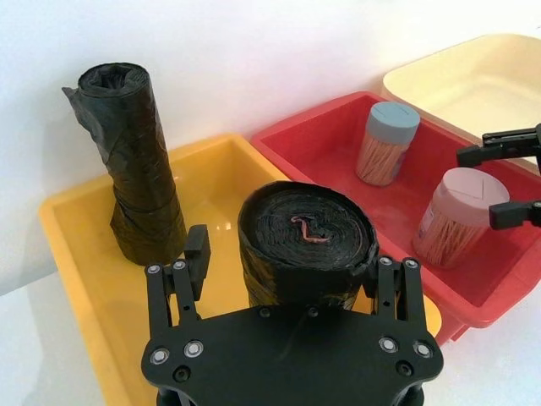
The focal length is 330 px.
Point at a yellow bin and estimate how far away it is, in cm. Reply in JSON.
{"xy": [216, 171], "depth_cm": 33.2}
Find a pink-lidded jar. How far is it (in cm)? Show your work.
Position in the image: (455, 222)
Endpoints: (423, 258), (486, 173)
Size in pixels = √((486 - 423)² + (258 - 173)²) = 106 px
Real size ≈ 9.0 cm
Depth = focal length × real size / size in pixels = 330 × 9.0 / 106 = 28.0 cm
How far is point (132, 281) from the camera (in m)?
0.282
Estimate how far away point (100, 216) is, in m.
0.278
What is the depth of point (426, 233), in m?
0.294
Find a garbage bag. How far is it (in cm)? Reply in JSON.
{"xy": [308, 241], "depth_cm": 11.9}
